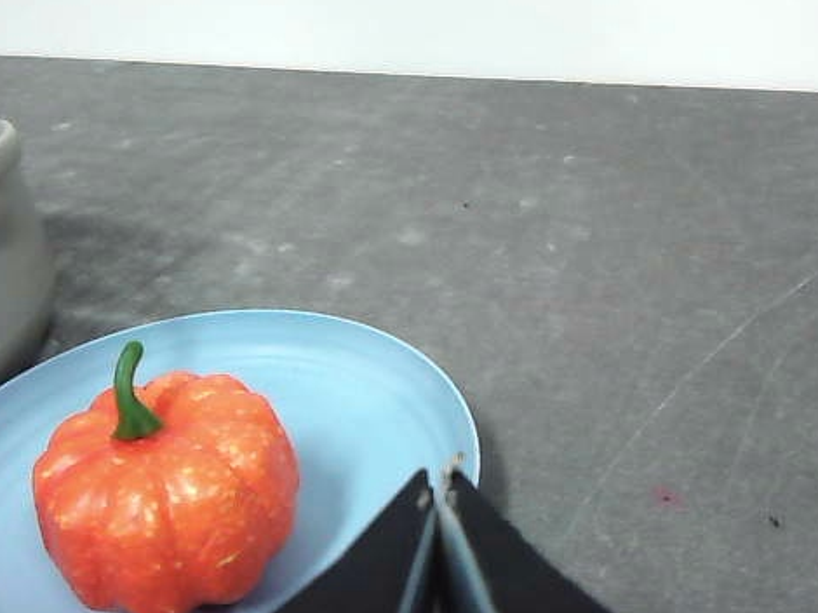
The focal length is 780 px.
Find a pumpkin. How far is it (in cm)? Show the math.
Position in the image: (169, 491)
Opposite edges: (140, 387), (197, 606)
Size in the image = √((197 - 140)² + (606 - 387)²) = 226 px
Real size ≈ 7.2 cm
Distance from the camera = focal length × real size / size in the image = 780 × 7.2 / 226 = 24.8 cm
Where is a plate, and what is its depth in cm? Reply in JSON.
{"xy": [336, 392], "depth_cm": 34.0}
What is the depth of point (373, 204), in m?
0.515
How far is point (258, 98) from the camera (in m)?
0.711
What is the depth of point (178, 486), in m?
0.228
